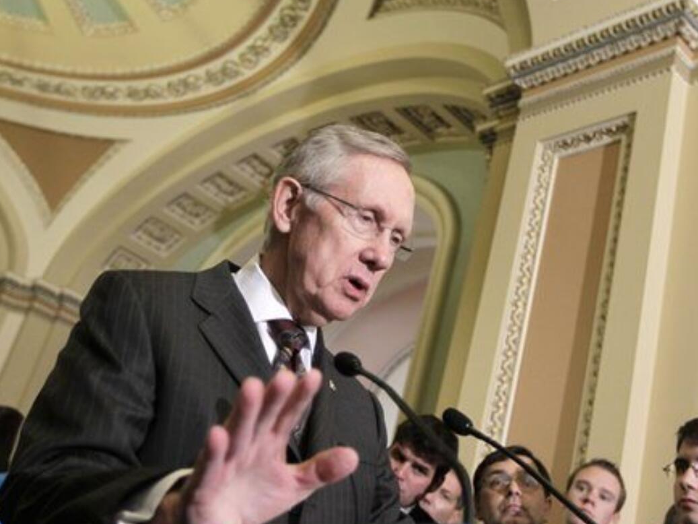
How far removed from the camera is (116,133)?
912 centimetres

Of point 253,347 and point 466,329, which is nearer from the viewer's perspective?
point 253,347

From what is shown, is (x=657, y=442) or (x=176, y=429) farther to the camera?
(x=657, y=442)

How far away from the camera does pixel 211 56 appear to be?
856cm

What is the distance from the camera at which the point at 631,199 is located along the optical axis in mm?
4094

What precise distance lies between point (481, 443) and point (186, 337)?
8.88 feet

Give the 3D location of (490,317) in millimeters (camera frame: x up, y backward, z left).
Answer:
(-256, -4276, -652)

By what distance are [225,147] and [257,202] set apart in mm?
867

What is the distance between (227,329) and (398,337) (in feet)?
28.5

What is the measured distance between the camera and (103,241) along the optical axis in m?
9.15

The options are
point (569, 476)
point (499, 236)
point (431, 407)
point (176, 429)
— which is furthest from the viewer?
point (431, 407)

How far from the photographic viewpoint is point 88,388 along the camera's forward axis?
1183 mm

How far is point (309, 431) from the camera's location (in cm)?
137

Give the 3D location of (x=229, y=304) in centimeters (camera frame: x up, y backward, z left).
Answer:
(-7, -140, 18)

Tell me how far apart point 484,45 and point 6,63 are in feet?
17.2

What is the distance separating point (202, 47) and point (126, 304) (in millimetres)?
7661

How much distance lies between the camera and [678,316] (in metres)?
3.78

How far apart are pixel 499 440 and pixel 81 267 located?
627 centimetres

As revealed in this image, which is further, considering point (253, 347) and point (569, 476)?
point (569, 476)

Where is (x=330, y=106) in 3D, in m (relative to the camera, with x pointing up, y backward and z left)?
(1.29, -7.67, 0.15)

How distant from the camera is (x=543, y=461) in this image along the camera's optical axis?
3.77 meters

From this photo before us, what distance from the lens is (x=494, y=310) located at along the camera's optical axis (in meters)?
4.28

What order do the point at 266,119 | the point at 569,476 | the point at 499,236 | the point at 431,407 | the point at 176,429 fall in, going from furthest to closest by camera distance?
the point at 266,119 → the point at 431,407 → the point at 499,236 → the point at 569,476 → the point at 176,429
